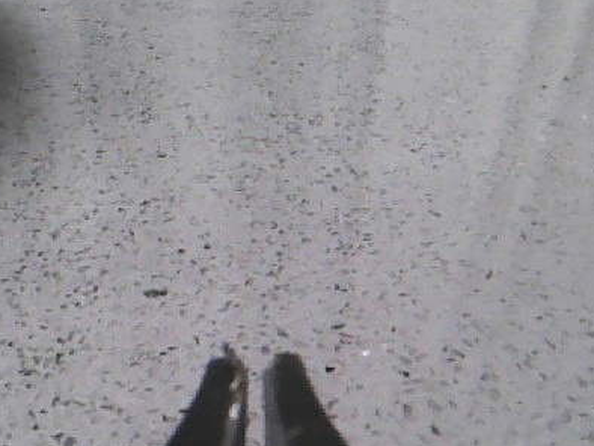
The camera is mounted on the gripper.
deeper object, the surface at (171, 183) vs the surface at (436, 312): the surface at (171, 183)
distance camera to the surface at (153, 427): 16 cm
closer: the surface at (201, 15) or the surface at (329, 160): the surface at (329, 160)
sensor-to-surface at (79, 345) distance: 17 cm
